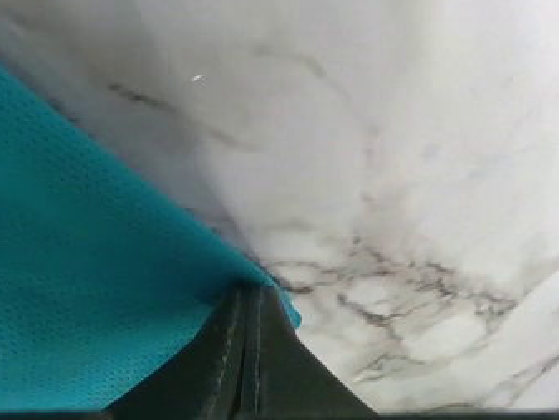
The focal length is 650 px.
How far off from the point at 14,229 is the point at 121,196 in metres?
0.02

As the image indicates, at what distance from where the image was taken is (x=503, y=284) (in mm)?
210

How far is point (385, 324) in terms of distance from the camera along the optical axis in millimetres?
196

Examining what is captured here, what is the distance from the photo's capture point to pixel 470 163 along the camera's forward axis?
152 millimetres

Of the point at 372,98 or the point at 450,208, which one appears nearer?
the point at 372,98

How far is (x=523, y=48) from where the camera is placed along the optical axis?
0.425 ft

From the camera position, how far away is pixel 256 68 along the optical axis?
10.7cm

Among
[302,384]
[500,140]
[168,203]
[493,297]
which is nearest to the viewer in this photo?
[302,384]

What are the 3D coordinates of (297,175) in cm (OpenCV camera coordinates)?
(0.4, -0.7, 13.0)

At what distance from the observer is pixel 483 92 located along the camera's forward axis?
0.14 m

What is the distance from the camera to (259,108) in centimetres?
11.4

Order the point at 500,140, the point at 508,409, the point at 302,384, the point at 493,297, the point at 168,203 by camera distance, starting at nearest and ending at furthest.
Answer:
the point at 302,384 → the point at 168,203 → the point at 500,140 → the point at 493,297 → the point at 508,409

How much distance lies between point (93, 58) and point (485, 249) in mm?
131

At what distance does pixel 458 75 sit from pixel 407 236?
5.0 cm

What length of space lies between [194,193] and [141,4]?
41mm

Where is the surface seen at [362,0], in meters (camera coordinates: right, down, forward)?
(0.013, -0.034, 0.106)

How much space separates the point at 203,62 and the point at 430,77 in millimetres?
47

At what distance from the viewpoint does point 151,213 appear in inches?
4.58

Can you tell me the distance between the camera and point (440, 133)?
5.48 inches

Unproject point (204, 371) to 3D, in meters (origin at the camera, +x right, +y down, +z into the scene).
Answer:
(-0.011, 0.023, 0.093)

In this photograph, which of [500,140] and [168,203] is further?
[500,140]

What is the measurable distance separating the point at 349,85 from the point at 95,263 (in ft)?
0.19

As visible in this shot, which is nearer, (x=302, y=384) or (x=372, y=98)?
(x=302, y=384)
